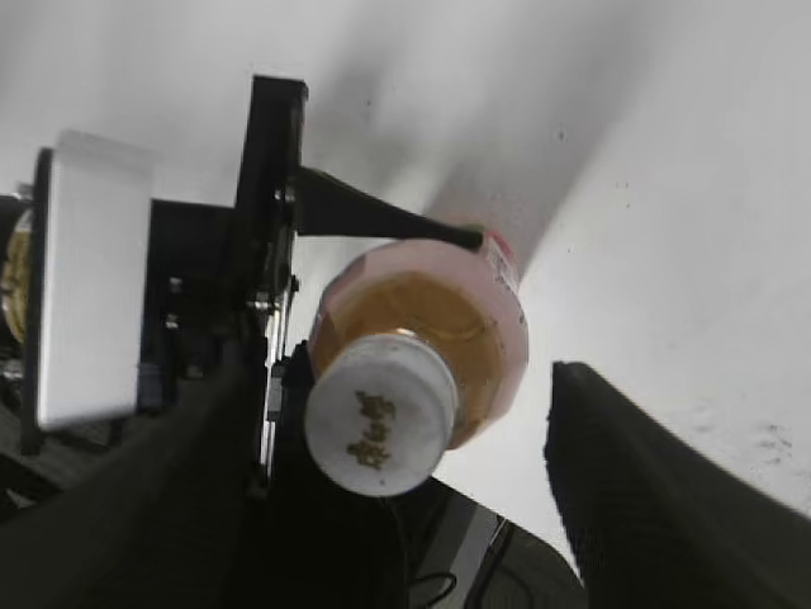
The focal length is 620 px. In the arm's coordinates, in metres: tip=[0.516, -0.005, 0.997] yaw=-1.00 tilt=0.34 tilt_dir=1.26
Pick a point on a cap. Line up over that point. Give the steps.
Cap: at (378, 411)
Going straight down, the gripper lands at: (403, 411)
Gap right in the image ≈ -0.004 m
Gap up in the image ≈ 0.000 m
Image right, in the arm's axes = (cos(yaw), sin(yaw)) = (cos(-1.00), sin(-1.00)) = (0.540, -0.841)
Image up, in the arm's axes = (-sin(yaw), cos(yaw)) = (0.841, 0.540)
Move = gap right × image right + gap up × image up = -0.004 × (0.540, -0.841) + 0.000 × (0.841, 0.540) = (-0.002, 0.003) m
New position = tip + move = (0.516, -0.005) + (-0.002, 0.003) = (0.514, -0.002) m
Length of the move = √((-0.002)² + 0.003²) = 0.004 m
Lined up before moving (within 0.02 m)? 0.004 < 0.02, so yes
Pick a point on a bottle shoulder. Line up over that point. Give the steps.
Bottle shoulder: at (488, 324)
Going straight down, the gripper lands at: (403, 411)
Gap right in the image ≈ 0.013 m
Gap up in the image ≈ 0.008 m
Image right, in the arm's axes = (cos(yaw), sin(yaw)) = (cos(-1.00), sin(-1.00)) = (0.540, -0.841)
Image up, in the arm's axes = (-sin(yaw), cos(yaw)) = (0.841, 0.540)
Move = gap right × image right + gap up × image up = 0.013 × (0.540, -0.841) + 0.008 × (0.841, 0.540) = (0.014, -0.007) m
New position = tip + move = (0.516, -0.005) + (0.014, -0.007) = (0.530, -0.012) m
Length of the move = √(0.014² + (-0.007)²) = 0.016 m
Lined up before moving (within 0.02 m)? 0.016 < 0.02, so yes
